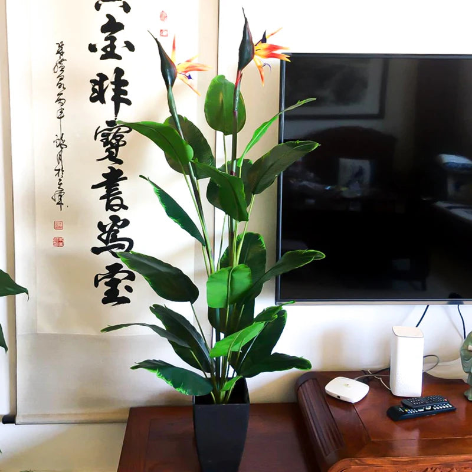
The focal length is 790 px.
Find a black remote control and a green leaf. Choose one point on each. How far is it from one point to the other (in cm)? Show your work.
Black remote control: pixel (418, 411), depth ≈ 216.3 cm
Green leaf: pixel (152, 327), depth ≈ 207.0 cm
Offset in the image plane ≈ 76.1 cm
Depth offset = 216.3 - 207.0 = 9.3 cm
Straight-line distance = sqrt(offset in the image plane^2 + depth offset^2) = sqrt(76.1^2 + 9.3^2) = 76.7 cm
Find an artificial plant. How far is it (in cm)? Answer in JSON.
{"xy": [243, 246], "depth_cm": 215.9}
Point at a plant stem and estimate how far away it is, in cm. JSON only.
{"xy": [193, 184], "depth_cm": 203.3}
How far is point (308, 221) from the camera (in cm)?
228.5
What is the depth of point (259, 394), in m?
2.463
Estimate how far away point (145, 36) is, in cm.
224.5
